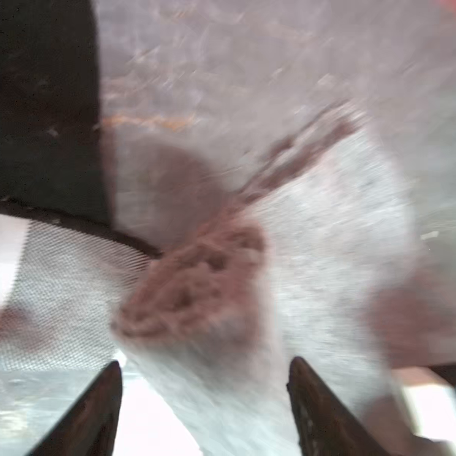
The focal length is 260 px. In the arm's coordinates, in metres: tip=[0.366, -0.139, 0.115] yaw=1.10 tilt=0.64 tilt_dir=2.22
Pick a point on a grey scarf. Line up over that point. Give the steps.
Grey scarf: at (318, 236)
Where the gripper would land: (164, 311)
Gap right in the picture ≈ 0.140 m
Gap up in the picture ≈ 0.055 m
Picture right, in the arm's axes = (cos(yaw), sin(yaw)) = (cos(1.10), sin(1.10)) = (0.454, 0.891)
Picture up, in the arm's axes = (-sin(yaw), cos(yaw)) = (-0.891, 0.454)
Move = gap right × picture right + gap up × picture up = 0.140 × (0.454, 0.891) + 0.055 × (-0.891, 0.454) = (0.015, 0.150) m
Goal = tip + move = (0.366, -0.139) + (0.015, 0.150) = (0.381, 0.011) m
Distance to move = √(0.015² + 0.150²) = 0.151 m
Lined up before moving (within 0.02 m)? 0.151 ≥ 0.02, so no
